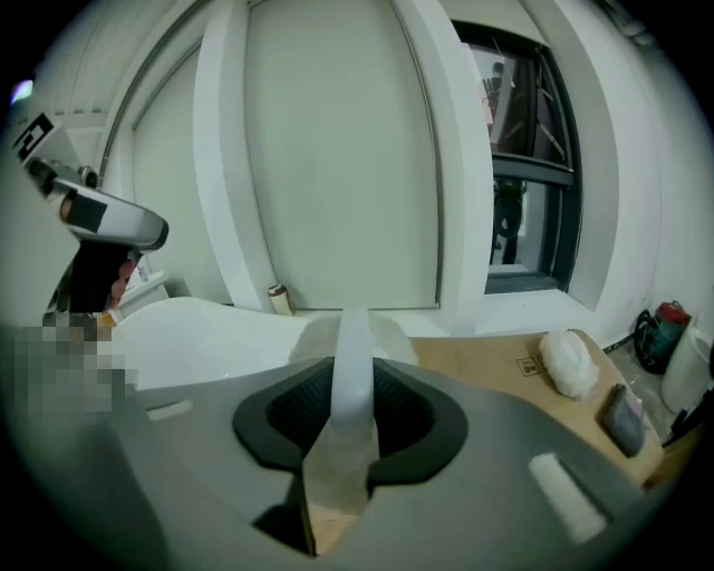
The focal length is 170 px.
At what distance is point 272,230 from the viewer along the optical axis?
75.2cm

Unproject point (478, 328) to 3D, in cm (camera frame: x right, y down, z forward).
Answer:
(48.8, 18.9, 57.4)

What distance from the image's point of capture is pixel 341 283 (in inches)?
31.21

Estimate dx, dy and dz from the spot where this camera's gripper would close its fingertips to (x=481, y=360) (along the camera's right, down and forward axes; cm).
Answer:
(31.3, 14.1, 22.6)

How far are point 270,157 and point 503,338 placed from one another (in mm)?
1097

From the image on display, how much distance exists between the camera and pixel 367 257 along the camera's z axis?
2.346 feet

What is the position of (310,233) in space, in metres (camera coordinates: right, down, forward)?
(-0.201, -0.212, 0.723)

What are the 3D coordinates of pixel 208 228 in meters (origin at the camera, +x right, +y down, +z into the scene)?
(-0.707, -0.254, 0.634)

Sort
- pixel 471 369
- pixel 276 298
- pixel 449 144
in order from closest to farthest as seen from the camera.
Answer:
pixel 471 369 < pixel 449 144 < pixel 276 298

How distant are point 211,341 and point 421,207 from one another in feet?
4.113

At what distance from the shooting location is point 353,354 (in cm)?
9.9

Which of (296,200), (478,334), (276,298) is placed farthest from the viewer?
(276,298)

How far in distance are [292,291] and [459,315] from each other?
78.4 cm

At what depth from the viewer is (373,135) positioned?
0.515 metres

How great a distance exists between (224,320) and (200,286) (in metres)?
0.609

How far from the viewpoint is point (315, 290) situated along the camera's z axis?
84.0 centimetres

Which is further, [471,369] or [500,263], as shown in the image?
[500,263]

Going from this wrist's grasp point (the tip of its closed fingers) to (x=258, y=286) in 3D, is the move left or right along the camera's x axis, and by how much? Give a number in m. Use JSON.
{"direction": "left", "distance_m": 0.454}

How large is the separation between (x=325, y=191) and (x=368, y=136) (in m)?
0.274

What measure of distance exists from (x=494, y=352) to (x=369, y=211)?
2.043 feet

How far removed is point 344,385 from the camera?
0.085 metres

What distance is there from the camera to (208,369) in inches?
29.55

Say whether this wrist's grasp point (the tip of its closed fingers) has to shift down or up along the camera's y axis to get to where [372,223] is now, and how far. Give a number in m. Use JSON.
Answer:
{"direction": "up", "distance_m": 0.284}

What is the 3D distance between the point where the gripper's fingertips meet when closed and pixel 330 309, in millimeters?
778

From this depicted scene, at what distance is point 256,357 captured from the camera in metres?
0.730

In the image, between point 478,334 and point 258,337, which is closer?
point 478,334

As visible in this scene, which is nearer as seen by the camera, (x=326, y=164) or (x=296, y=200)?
(x=326, y=164)
